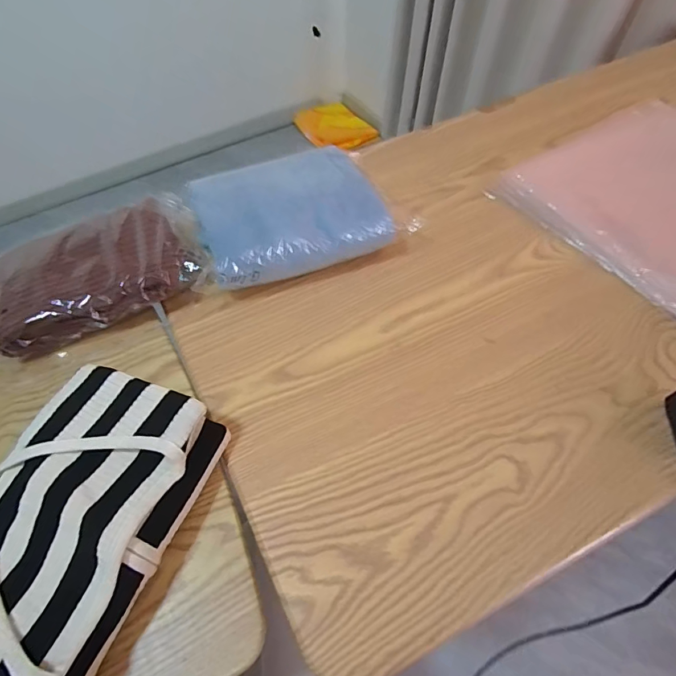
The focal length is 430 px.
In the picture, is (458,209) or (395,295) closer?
(395,295)

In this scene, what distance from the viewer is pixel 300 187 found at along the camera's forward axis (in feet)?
1.703

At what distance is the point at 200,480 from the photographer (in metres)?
0.377

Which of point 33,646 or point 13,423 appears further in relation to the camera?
point 13,423

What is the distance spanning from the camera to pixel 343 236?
0.506 m

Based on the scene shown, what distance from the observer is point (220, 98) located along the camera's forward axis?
1886 mm

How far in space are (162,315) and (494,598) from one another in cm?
44.9

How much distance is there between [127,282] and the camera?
0.470 metres

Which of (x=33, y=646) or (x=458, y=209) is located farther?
(x=458, y=209)

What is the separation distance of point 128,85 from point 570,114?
159.1cm

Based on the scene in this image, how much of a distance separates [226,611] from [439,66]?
5.124 feet

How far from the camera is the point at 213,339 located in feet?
1.620

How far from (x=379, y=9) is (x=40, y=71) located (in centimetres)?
136.9

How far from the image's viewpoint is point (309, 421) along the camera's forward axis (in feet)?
1.431

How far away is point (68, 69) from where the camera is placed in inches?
56.65

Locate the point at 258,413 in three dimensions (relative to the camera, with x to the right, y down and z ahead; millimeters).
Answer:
(-84, 79, 440)

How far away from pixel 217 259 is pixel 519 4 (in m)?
1.129

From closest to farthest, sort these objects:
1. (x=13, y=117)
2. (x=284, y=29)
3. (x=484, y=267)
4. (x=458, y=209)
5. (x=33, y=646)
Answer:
(x=33, y=646) → (x=484, y=267) → (x=458, y=209) → (x=13, y=117) → (x=284, y=29)

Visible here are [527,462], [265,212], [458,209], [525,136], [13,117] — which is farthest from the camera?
[13,117]

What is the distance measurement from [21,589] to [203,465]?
0.162 meters

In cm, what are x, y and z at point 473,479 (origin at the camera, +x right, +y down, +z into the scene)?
(12.2, 13.1, 40.7)

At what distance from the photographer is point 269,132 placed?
6.871 ft

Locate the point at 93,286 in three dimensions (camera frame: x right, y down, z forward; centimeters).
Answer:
(-27.9, -5.8, 47.2)
